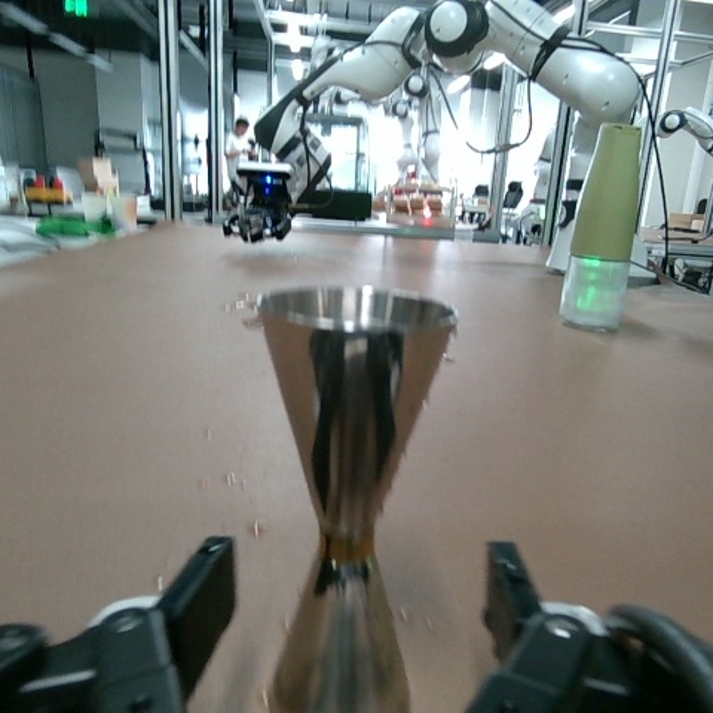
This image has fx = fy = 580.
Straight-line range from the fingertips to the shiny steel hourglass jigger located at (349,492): 4.6 centimetres.
